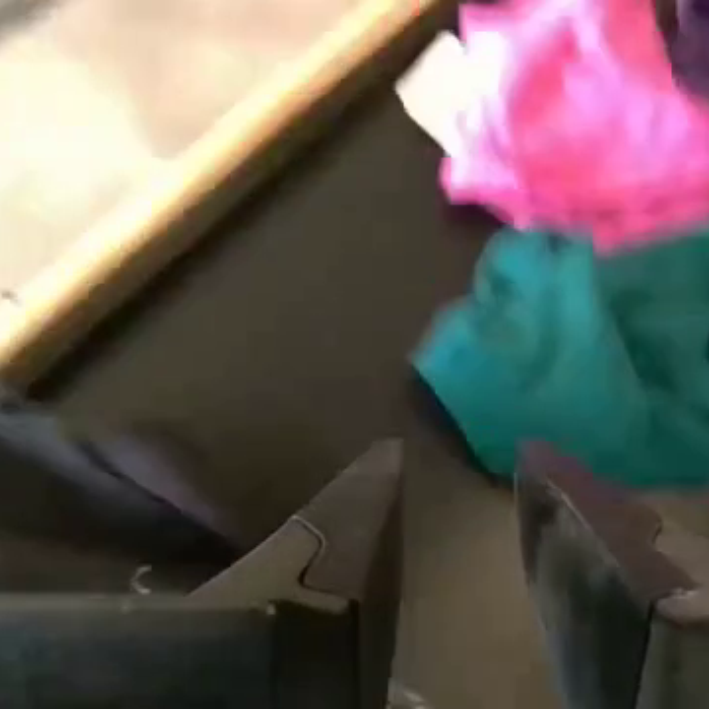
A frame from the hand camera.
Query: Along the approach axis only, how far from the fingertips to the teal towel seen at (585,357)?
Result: 0.154 m
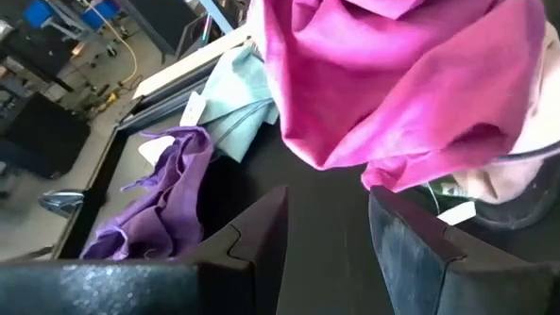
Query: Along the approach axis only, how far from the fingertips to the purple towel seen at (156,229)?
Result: 0.144 m
